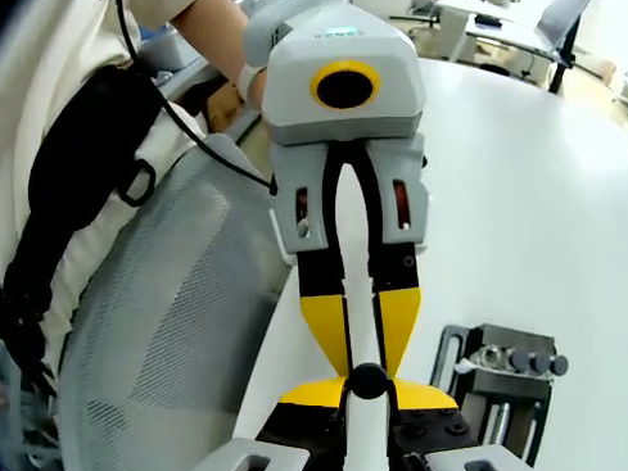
**From where this photo was taken, how far away is the stopper at (x=365, y=380)? Use cm. Tell me briefly.**
The camera depth at the stopper at (x=365, y=380) is 9.8 cm.

**Quick one: depth of point (x=470, y=406)? Use cm. Tell me briefly.**
Point (x=470, y=406) is at a depth of 17.4 cm.

**Point (x=243, y=244) is how far from the stopper at (x=365, y=380)? Use cm. Use a full sentence.**
Measured point to point, the stopper at (x=365, y=380) and point (x=243, y=244) are 24.0 cm apart.

**Is distance camera to point (x=243, y=244) smaller than 70 cm?**
yes

**Determine whether point (x=556, y=275) is positioned farther from the camera than point (x=392, y=95).**
yes

**Of the two, point (x=538, y=162) and point (x=267, y=383), which is closest to the camera? Use a full sentence.**
Checking point (x=538, y=162) against point (x=267, y=383), the one with less depth is point (x=267, y=383).

